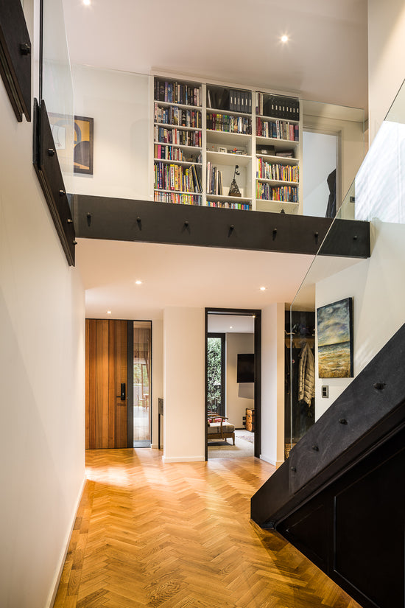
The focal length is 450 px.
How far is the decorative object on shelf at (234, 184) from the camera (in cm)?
442.6
